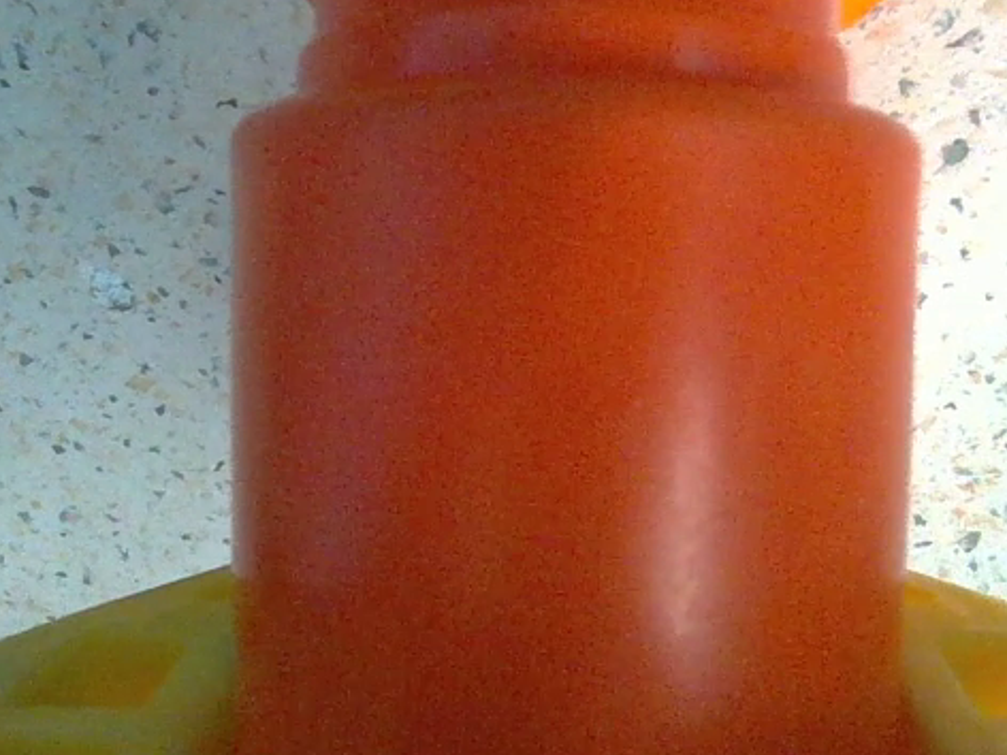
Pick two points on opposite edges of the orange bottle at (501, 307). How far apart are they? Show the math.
Actual span ≈ 5.0 cm
Endpoints: (235, 307), (914, 307)
Span in the image = 914 - 235 = 679 px
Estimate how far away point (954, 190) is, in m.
0.119
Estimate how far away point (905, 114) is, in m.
0.115
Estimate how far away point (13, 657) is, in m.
0.064
